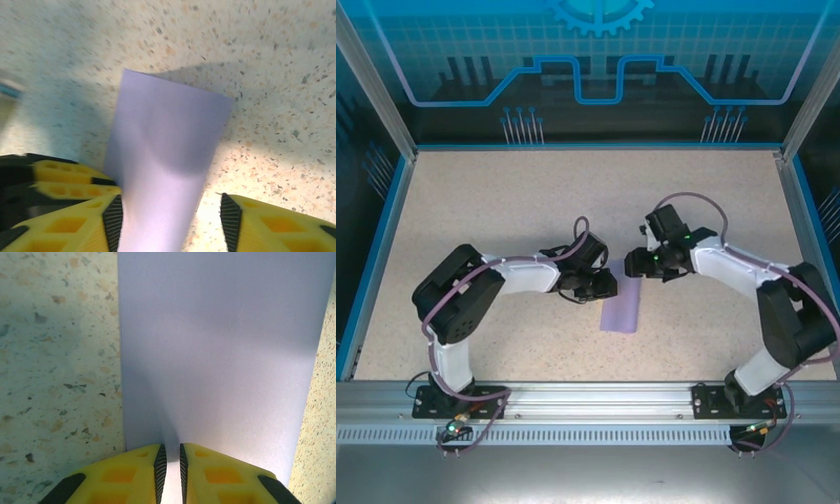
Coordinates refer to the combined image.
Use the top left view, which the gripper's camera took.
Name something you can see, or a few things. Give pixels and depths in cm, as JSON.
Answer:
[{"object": "paper", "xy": [168, 136], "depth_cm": 15.1}]

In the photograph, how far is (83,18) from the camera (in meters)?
0.166

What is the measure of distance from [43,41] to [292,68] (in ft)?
0.664

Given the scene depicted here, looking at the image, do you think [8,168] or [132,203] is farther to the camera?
[132,203]

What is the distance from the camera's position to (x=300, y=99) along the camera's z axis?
119mm

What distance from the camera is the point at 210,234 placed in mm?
149

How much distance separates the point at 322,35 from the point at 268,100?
0.043m

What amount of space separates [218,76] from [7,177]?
14.9 cm

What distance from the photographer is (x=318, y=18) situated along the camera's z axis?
0.111 m

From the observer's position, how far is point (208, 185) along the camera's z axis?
0.145m

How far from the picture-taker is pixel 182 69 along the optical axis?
0.465ft

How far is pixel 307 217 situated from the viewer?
0.067 meters

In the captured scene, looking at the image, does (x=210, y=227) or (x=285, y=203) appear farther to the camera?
(x=210, y=227)

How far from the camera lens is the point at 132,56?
15.4 centimetres

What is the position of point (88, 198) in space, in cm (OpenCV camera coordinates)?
(-5.1, 4.5, 13.1)

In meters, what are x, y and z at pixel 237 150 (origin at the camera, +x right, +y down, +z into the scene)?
(0.045, 0.015, 0.135)

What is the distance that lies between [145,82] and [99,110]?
4.8 cm

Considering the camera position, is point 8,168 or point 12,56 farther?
point 12,56
